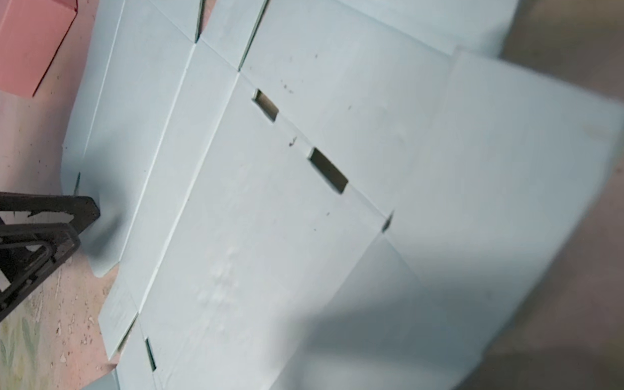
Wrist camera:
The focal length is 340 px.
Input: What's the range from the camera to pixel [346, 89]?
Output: 110 mm or so.
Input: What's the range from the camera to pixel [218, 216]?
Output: 152 mm or so.
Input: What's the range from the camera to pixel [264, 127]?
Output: 136 mm or so.
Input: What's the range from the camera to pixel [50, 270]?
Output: 187 mm or so.
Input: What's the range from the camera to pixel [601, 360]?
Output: 71 mm or so.
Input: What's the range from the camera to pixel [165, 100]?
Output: 192 mm or so.
